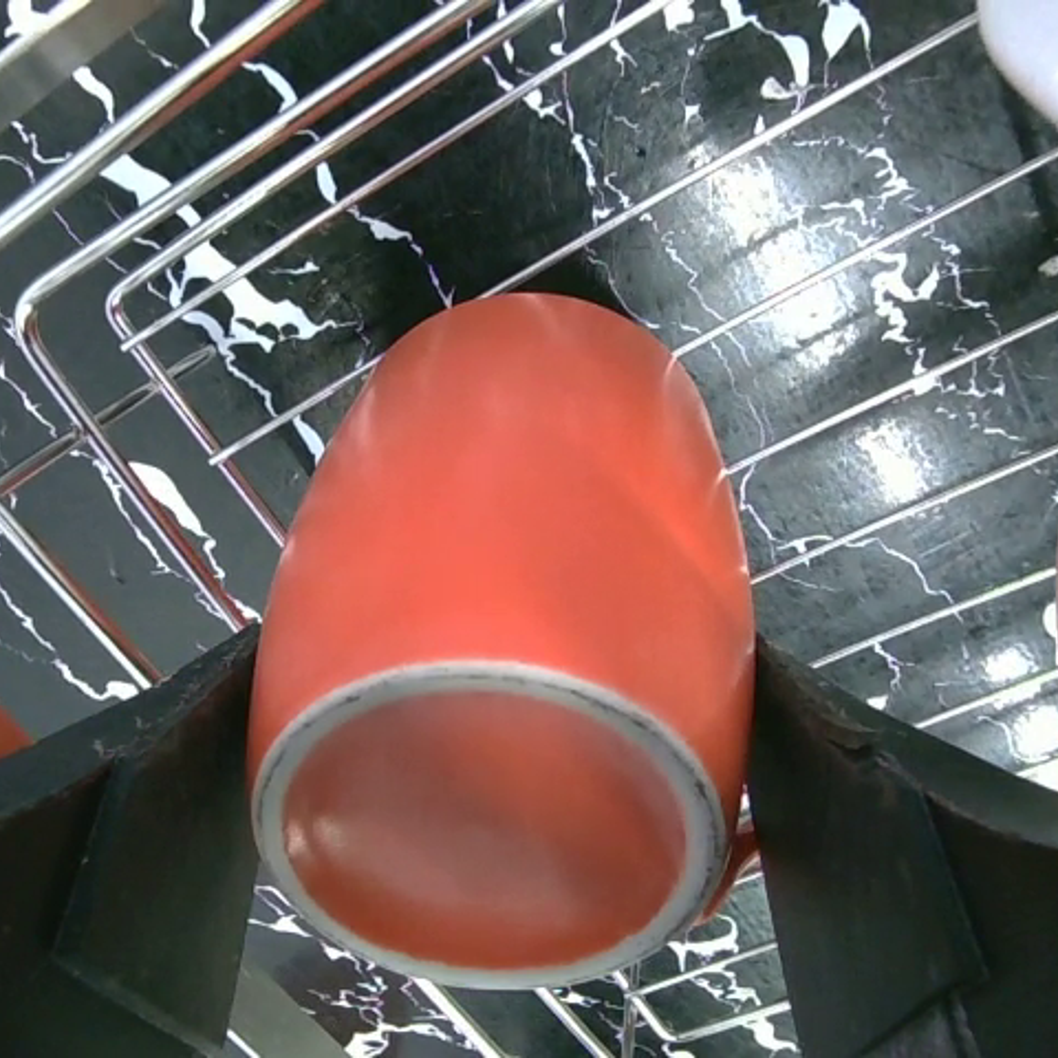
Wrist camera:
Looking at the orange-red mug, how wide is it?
Approximately 6.6 centimeters.
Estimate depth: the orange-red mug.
It's 9.2 centimeters away.
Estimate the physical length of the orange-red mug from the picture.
Estimated 10.9 centimeters.
